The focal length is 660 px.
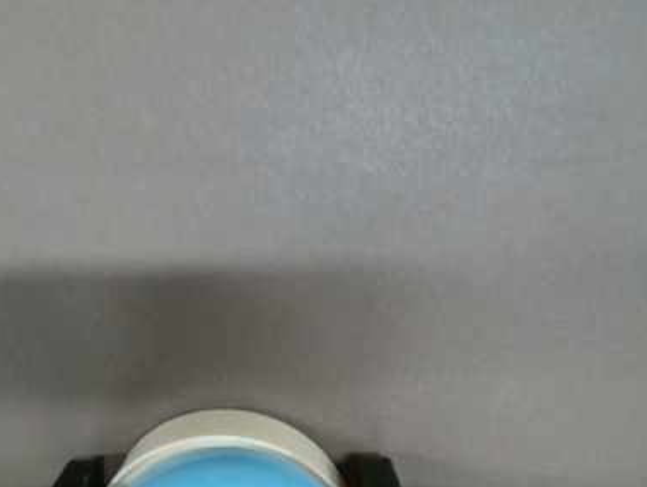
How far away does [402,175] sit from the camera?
15.4 centimetres

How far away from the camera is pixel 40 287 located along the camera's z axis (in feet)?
0.488

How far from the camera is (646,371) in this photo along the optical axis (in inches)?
6.30

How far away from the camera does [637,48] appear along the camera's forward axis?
0.157 m

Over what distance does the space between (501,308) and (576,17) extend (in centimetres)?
6.9

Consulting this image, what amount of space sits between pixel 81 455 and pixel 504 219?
0.113 meters

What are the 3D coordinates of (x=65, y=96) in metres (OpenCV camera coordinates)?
(-0.059, -0.034, 0.148)

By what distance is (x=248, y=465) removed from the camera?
13.2cm

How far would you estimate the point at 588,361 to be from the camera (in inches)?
6.26

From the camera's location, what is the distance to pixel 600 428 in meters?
0.160

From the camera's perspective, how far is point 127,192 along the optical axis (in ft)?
0.491

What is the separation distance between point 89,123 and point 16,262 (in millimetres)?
36

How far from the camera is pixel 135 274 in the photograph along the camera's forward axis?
0.150 metres

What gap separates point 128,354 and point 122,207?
3.4cm

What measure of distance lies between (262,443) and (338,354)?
0.027 metres

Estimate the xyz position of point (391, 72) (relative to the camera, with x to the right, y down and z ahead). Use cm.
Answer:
(1.5, -3.9, 15.3)

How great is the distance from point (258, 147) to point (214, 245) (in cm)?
2.5

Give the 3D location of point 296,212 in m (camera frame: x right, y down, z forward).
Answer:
(-0.007, -0.007, 0.153)
